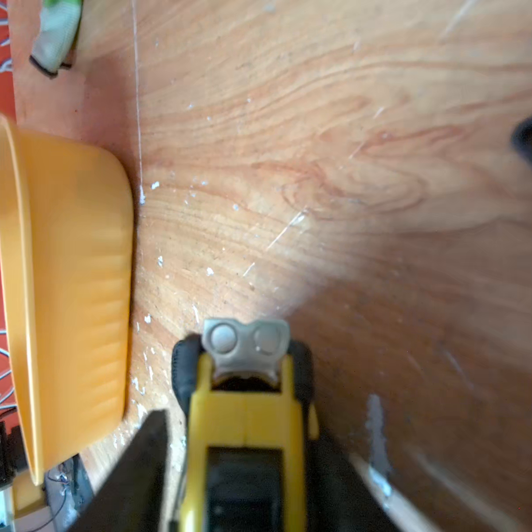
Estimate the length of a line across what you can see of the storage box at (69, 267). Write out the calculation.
Real span ~ 20.8 cm
Edges: (59, 137), (83, 449)
Span in pixels = sqrt((83 - 59)**2 + (449 - 137)**2) = 313 px
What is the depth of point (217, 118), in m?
0.132
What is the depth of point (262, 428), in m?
0.068
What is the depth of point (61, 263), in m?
0.168
